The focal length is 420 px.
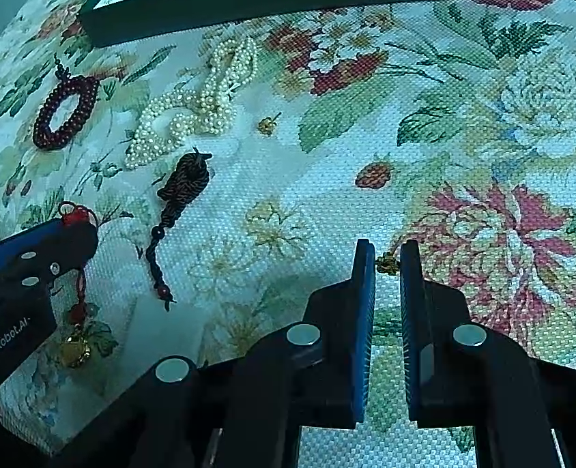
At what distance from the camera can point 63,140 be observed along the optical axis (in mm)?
247

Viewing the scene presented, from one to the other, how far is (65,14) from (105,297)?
376mm

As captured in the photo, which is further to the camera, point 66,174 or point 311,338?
point 66,174

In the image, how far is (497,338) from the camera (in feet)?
0.244

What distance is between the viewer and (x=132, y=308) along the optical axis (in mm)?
178

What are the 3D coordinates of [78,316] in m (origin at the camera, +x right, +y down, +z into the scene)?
(-0.104, 0.044, 0.186)

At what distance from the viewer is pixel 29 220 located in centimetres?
23.3

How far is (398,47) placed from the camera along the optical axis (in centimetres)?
19.9

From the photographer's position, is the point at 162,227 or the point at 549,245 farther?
the point at 162,227

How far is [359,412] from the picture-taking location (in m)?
0.074

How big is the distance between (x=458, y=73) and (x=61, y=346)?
23.7cm

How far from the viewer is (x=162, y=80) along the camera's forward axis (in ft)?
0.821

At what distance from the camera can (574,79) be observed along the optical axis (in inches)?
6.09

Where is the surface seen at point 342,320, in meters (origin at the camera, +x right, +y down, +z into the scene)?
(0.011, 0.019, 0.093)

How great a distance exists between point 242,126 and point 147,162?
0.057m

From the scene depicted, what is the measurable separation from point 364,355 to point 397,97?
0.138 metres

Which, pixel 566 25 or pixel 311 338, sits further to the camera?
pixel 566 25
